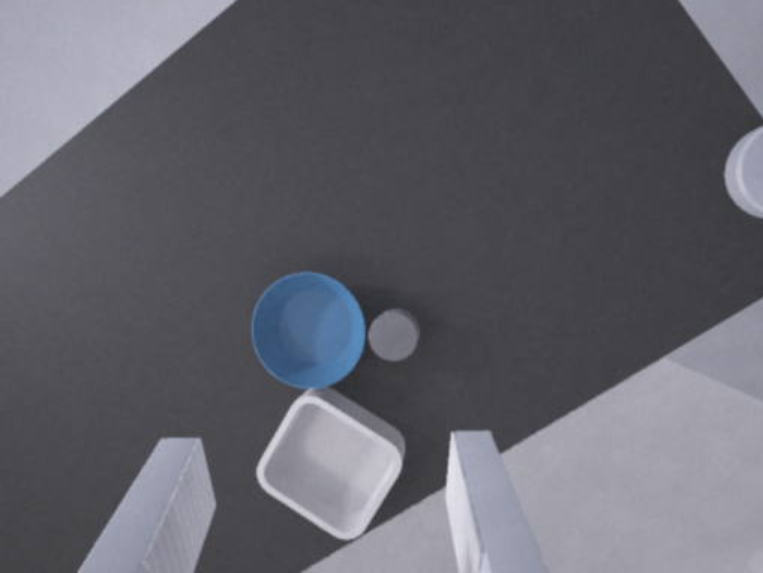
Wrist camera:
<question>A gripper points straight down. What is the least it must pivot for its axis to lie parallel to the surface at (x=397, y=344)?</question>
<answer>90°</answer>
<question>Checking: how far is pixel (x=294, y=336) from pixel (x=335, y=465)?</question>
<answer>15 centimetres</answer>
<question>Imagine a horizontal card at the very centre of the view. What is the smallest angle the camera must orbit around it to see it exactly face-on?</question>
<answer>9°</answer>
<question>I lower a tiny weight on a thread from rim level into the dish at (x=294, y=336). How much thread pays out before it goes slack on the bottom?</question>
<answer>3 centimetres</answer>
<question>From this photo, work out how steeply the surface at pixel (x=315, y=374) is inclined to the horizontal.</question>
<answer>59°</answer>
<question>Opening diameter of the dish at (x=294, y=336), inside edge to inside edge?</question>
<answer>12 centimetres</answer>
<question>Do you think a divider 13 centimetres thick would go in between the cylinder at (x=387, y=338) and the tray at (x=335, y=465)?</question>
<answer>no</answer>
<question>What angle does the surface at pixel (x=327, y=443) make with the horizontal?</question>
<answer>0°</answer>
